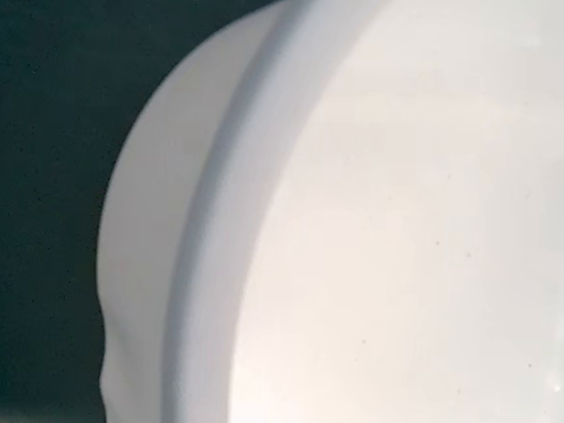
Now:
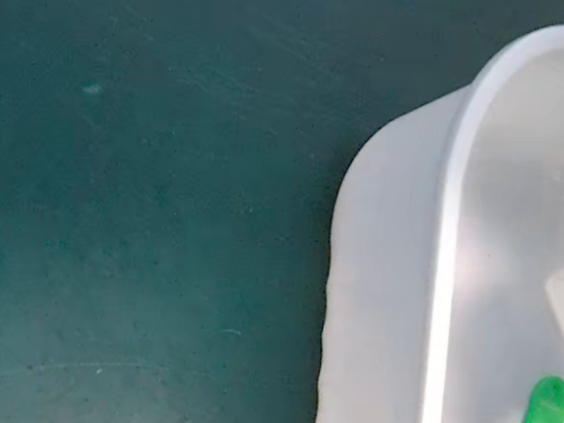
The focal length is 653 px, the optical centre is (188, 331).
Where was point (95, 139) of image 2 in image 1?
out of view
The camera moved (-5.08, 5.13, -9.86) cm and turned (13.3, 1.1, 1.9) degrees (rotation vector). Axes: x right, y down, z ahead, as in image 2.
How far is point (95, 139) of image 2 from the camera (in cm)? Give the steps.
Match in image 1: out of view, so can't triangulate
Depth ≈ 19.1 cm
